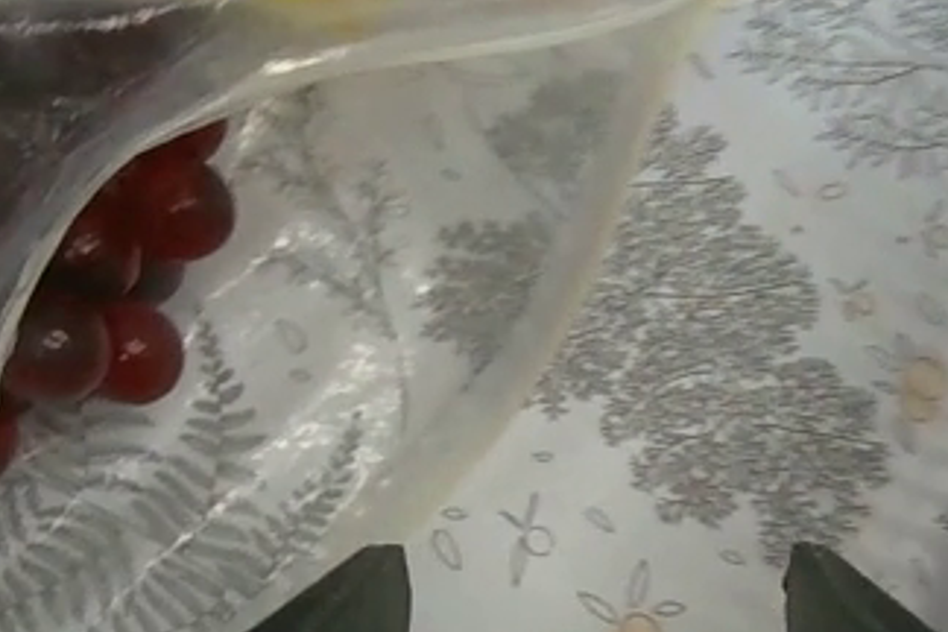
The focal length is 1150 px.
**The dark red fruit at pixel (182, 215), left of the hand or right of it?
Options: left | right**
left

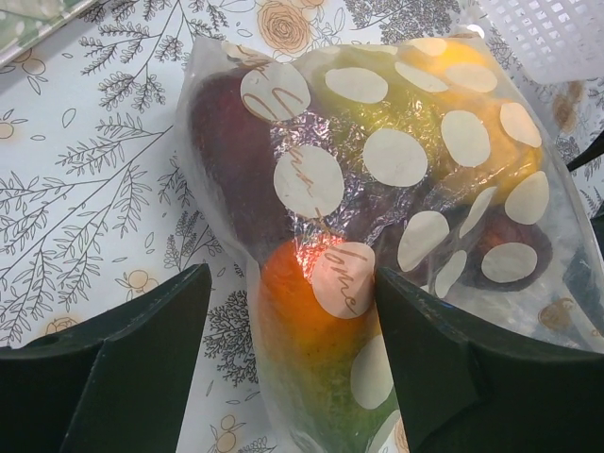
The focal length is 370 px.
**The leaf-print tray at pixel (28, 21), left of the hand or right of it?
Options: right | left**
left

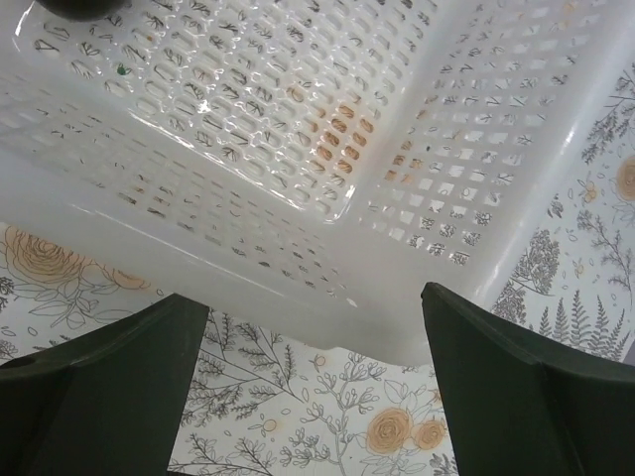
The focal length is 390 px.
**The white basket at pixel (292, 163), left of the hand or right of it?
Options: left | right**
left

